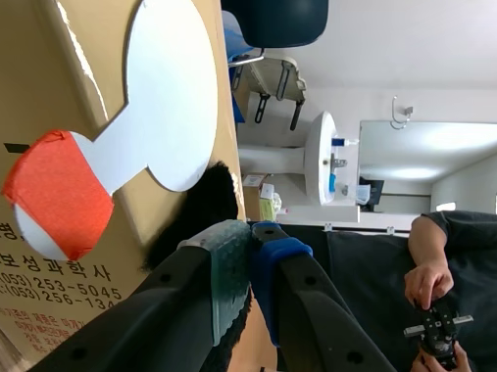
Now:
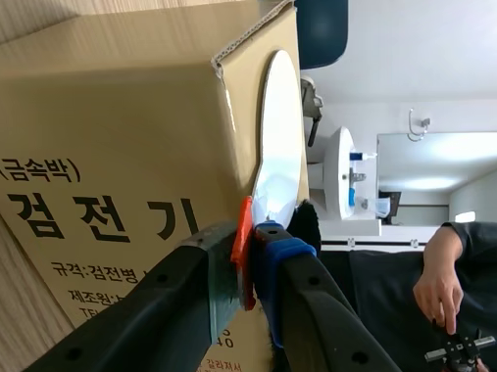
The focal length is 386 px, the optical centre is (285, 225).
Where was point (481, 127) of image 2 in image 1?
[464, 118]
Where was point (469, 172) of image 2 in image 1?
[451, 163]
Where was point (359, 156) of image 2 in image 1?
[341, 141]
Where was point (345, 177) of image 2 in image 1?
[326, 163]
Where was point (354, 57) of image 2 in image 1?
[339, 40]
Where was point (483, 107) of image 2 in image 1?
[467, 97]
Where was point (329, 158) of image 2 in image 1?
[311, 142]
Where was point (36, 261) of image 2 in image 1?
out of view
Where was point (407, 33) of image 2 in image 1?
[393, 18]
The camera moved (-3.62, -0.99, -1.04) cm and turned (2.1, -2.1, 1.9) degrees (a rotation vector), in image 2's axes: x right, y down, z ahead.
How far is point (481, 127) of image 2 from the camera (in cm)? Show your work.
Match in image 1: (464, 118)
Lens distortion: small
Without the rotation = (464, 118) rotated by (-2.1, 2.1, -1.9) degrees = (476, 125)
Parallax in x = 476 - 481 = -5 px, too small to triangulate
Depth by eye: about 214.2 cm
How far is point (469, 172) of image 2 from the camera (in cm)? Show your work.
Match in image 1: (451, 163)
Lens distortion: small
Without the rotation = (451, 163) rotated by (-2.1, 2.1, -1.9) degrees = (465, 171)
Parallax in x = 465 - 469 = -4 px, too small to triangulate
Depth by eye: about 257.5 cm
